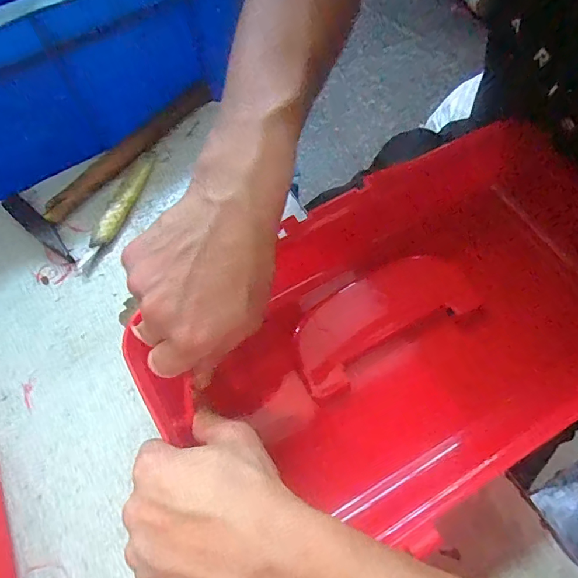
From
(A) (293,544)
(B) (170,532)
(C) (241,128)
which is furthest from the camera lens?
(C) (241,128)

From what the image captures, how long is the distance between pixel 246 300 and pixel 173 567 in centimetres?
13.7

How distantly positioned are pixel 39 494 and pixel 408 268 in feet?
1.07

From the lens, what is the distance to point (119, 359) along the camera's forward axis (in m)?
0.37

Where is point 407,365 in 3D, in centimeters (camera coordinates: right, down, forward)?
(9.5, 6.1, 36.3)

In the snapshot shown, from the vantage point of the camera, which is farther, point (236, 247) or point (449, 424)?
point (449, 424)

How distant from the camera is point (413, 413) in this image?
35.0 centimetres

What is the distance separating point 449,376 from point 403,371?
0.114 feet

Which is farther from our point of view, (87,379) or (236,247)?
(87,379)

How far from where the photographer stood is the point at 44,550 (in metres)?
0.31

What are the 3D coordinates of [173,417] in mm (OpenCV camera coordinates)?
(-74, 82, 292)

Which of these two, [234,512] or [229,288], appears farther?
[229,288]

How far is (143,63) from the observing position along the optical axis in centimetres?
44.9

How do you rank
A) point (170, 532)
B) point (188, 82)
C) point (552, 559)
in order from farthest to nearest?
point (188, 82)
point (552, 559)
point (170, 532)

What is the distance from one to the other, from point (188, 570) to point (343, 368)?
19.3cm

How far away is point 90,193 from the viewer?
16.84 inches

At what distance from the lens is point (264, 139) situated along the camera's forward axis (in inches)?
9.93

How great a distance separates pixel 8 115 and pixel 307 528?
433mm

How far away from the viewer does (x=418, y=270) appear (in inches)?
14.73

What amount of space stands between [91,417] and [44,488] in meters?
0.06

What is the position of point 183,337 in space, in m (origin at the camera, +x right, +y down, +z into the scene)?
(-0.057, 0.026, 0.245)

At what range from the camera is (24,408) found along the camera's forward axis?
0.35m

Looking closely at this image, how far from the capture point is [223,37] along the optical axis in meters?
0.48
